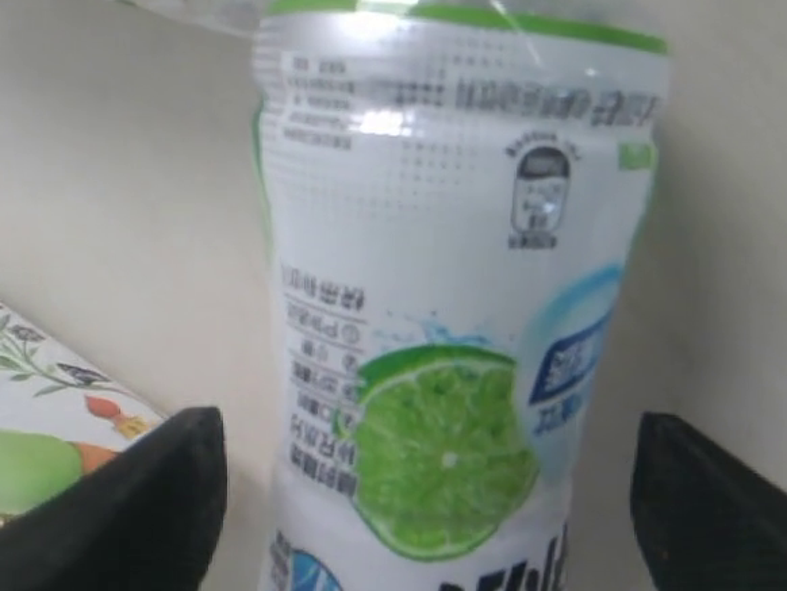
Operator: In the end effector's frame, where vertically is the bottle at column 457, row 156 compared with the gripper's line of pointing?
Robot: up 5.7 centimetres
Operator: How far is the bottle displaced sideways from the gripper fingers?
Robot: right 0.2 centimetres
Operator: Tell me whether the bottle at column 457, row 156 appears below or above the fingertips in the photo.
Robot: above
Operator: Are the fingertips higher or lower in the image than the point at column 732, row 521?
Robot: higher
